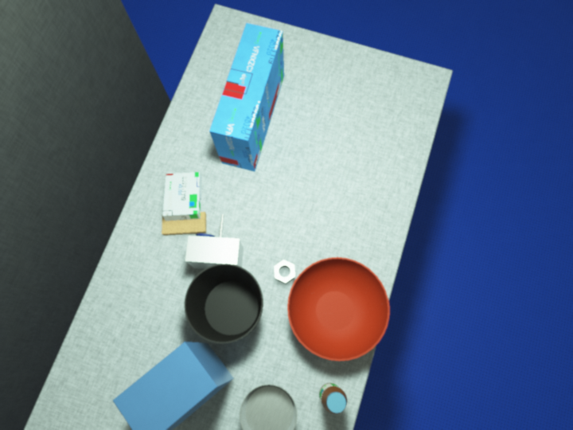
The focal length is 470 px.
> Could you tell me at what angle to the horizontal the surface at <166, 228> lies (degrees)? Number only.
1
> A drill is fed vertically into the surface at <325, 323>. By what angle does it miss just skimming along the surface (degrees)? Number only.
88
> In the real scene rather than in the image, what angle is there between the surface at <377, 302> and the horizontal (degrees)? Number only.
62
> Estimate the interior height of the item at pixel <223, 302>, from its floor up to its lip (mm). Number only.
107
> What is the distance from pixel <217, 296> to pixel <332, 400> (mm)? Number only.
300
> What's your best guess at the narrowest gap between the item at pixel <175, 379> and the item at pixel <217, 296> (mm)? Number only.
12
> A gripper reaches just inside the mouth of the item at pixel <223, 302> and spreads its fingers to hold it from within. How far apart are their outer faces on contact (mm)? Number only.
131
